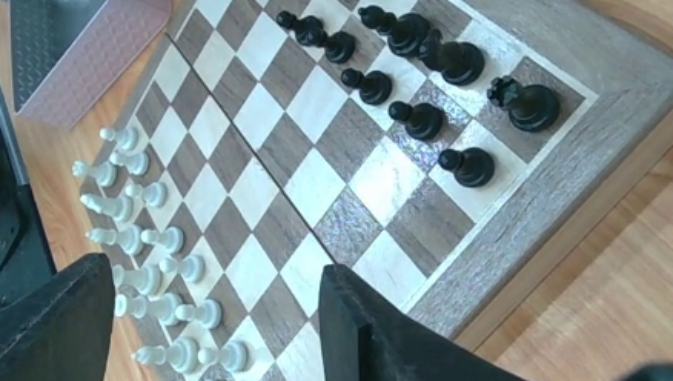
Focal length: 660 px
Looking through the camera, pixel <305, 232> is about 0.321 metres away.
Relative to the camera, pixel <397, 177> sits at a depth of 0.291 metres.
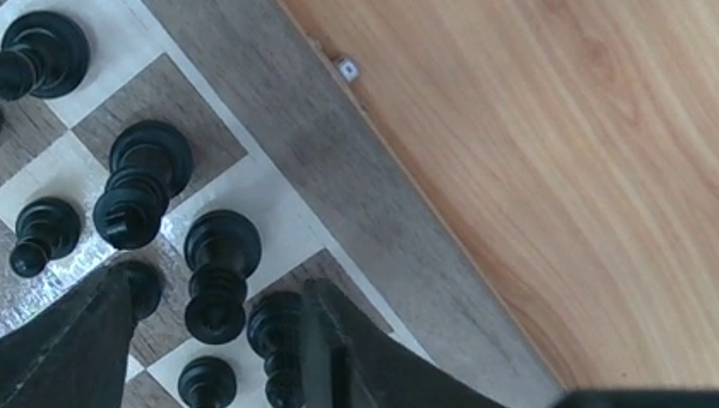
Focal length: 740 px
Looking through the camera, pixel <286, 336> is about 0.184 metres away.
Relative to the camera, pixel <533, 292> sits at a depth of 0.225 metres.
